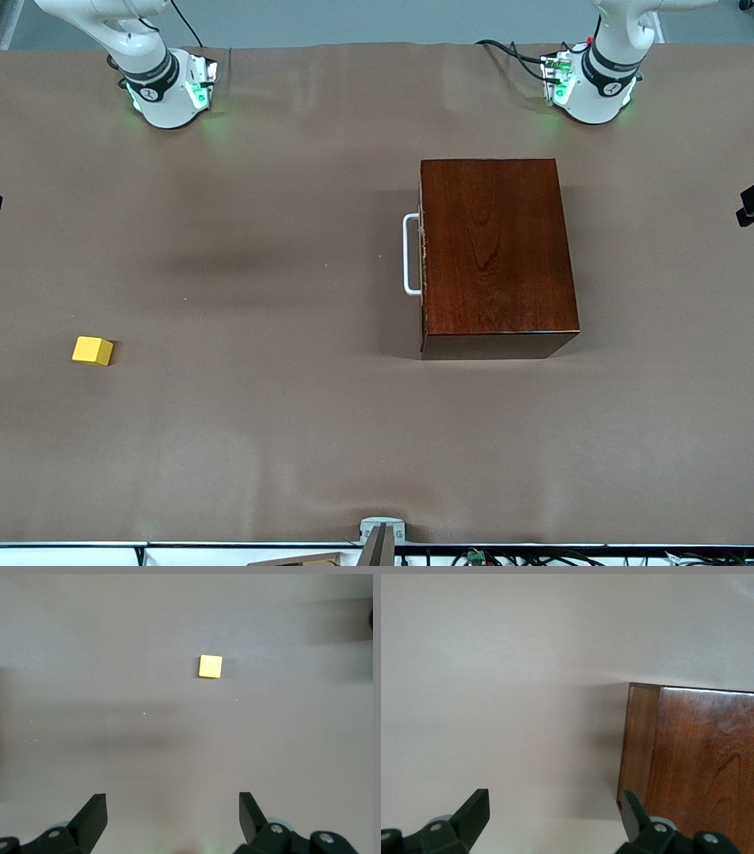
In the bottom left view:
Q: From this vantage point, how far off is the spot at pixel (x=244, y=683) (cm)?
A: Roughly 58.2 centimetres.
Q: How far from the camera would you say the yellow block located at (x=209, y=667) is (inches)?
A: Roughly 21.7 inches.
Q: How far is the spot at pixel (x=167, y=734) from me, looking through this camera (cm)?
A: Roughly 61.2 centimetres.
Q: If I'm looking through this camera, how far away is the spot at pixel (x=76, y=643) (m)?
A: Roughly 0.574 metres.
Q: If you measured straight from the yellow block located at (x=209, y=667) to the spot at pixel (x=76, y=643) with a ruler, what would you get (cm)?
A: Roughly 34.8 centimetres.
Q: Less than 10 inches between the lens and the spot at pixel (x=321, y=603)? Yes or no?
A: No.
